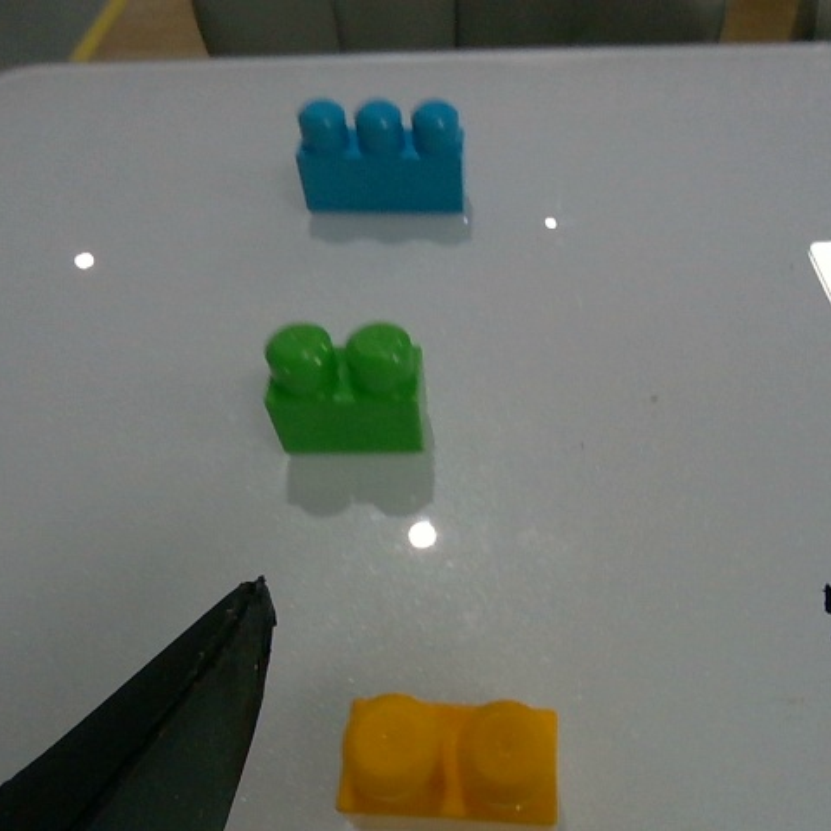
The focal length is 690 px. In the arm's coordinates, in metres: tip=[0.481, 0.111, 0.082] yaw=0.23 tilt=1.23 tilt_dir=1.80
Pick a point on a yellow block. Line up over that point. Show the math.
Yellow block: at (450, 759)
Going straight down, the gripper lands at: (492, 763)
Error right in the picture: about -0.011 m
Error up in the picture: about 0.004 m
Picture right, in the arm's axes = (cos(yaw), sin(yaw)) = (cos(0.23), sin(0.23)) = (0.974, 0.228)
Picture up, in the arm's axes = (-sin(yaw), cos(yaw)) = (-0.228, 0.974)
Move = error right * picture right + error up * picture up = -0.011 * (0.974, 0.228) + 0.004 * (-0.228, 0.974) = (-0.012, 0.001) m
Goal = tip + move = (0.481, 0.111) + (-0.012, 0.001) = (0.469, 0.112) m
Distance to move = sqrt((-0.012)^2 + 0.001^2) = 0.012 m
Already lined up (within 0.02 m)? 0.012 < 0.02, so yes
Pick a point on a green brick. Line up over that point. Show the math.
Green brick: at (345, 392)
Going straight down, the gripper lands at: (492, 763)
Error right in the picture: about -0.058 m
Error up in the picture: about 0.145 m
Picture right, in the arm's axes = (cos(yaw), sin(yaw)) = (cos(0.23), sin(0.23)) = (0.974, 0.228)
Picture up, in the arm's axes = (-sin(yaw), cos(yaw)) = (-0.228, 0.974)
Move = error right * picture right + error up * picture up = -0.058 * (0.974, 0.228) + 0.145 * (-0.228, 0.974) = (-0.090, 0.128) m
Goal = tip + move = (0.481, 0.111) + (-0.090, 0.128) = (0.391, 0.239) m
Distance to move = sqrt((-0.090)^2 + 0.128^2) = 0.156 m
Already lined up (within 0.02 m)? 0.156 >= 0.02, so no
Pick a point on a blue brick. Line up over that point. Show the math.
Blue brick: at (380, 156)
Going straight down, the gripper lands at: (492, 763)
Error right in the picture: about -0.060 m
Error up in the picture: about 0.322 m
Picture right, in the arm's axes = (cos(yaw), sin(yaw)) = (cos(0.23), sin(0.23)) = (0.974, 0.228)
Picture up, in the arm's axes = (-sin(yaw), cos(yaw)) = (-0.228, 0.974)
Move = error right * picture right + error up * picture up = -0.060 * (0.974, 0.228) + 0.322 * (-0.228, 0.974) = (-0.132, 0.300) m
Goal = tip + move = (0.481, 0.111) + (-0.132, 0.300) = (0.349, 0.411) m
Distance to move = sqrt((-0.132)^2 + 0.300^2) = 0.328 m
Already lined up (within 0.02 m)? 0.328 >= 0.02, so no
